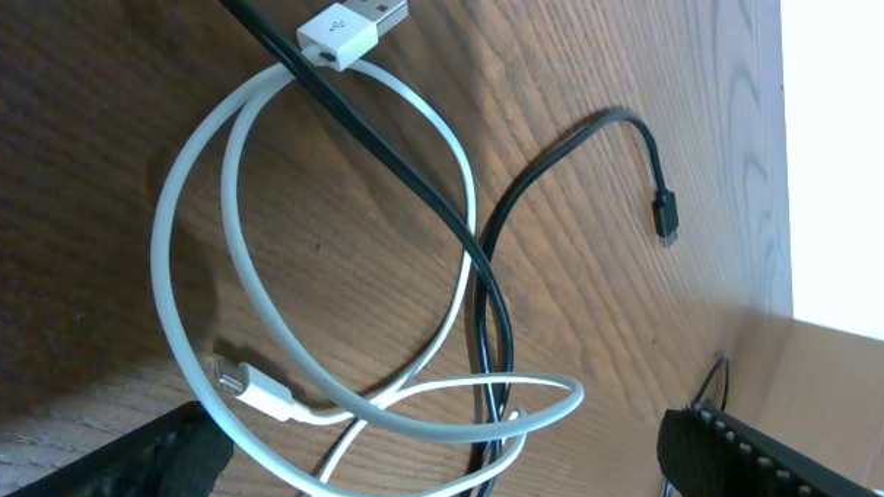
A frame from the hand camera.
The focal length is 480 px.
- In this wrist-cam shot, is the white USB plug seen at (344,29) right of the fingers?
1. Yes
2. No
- 2.
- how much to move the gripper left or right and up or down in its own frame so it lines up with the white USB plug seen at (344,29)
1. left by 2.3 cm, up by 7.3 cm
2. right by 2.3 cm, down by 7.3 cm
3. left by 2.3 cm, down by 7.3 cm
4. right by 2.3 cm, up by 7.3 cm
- 1.
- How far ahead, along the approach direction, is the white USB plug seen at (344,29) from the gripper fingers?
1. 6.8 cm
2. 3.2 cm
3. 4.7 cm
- 3.
